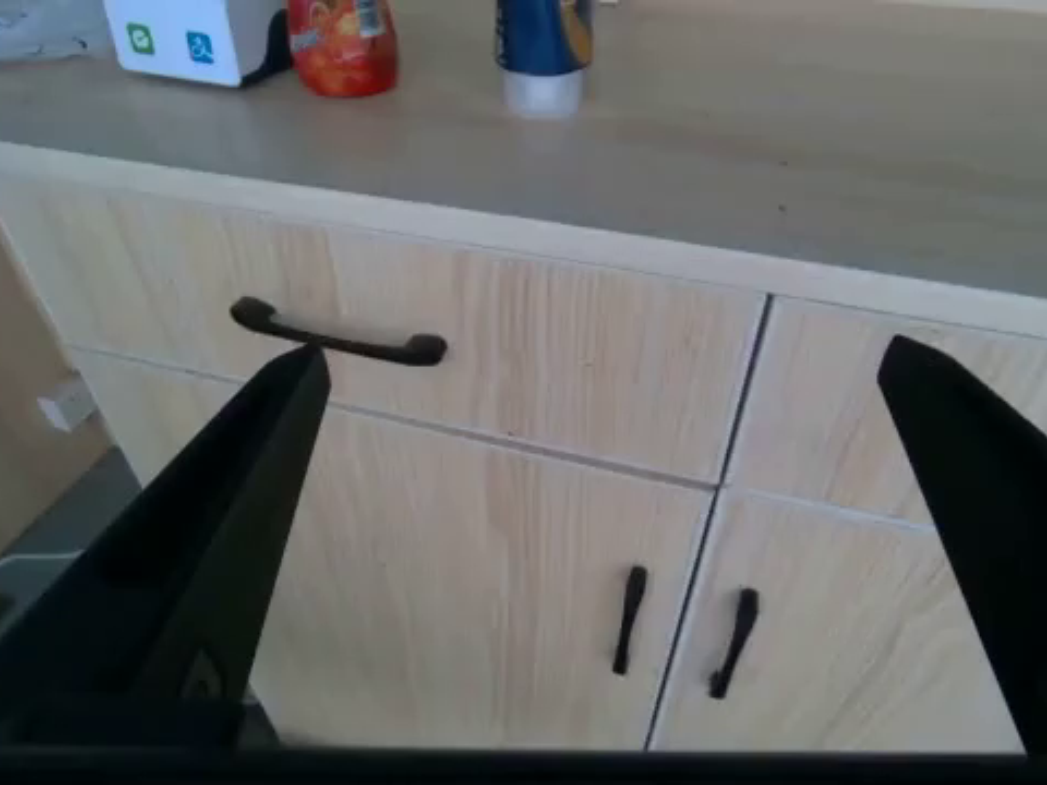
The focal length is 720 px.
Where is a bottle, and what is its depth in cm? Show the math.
Pixel: (345, 44)
Opposite edges: (293, 49), (398, 49)
Size in pixels = 398 - 293 = 105 px
Actual size ≈ 6.2 cm
Depth = focal length * actual size / size in pixels = 720 * 6.2 / 105 = 42.5 cm
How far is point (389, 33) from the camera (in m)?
0.441
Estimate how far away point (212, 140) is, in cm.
38.1
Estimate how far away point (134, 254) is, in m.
0.404
